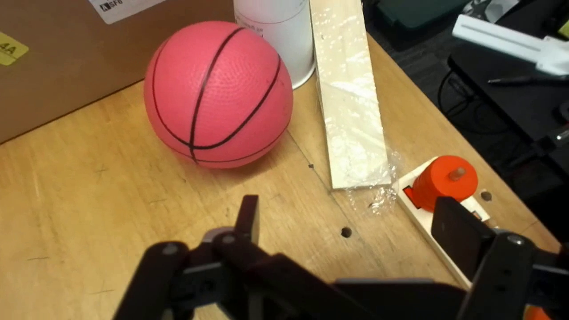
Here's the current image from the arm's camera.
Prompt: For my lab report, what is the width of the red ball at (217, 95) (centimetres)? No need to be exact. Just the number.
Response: 11

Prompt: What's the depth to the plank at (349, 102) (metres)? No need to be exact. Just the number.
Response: 0.31

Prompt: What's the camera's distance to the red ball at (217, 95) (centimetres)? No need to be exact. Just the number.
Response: 22

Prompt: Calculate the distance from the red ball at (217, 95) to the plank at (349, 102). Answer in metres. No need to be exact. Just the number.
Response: 0.14

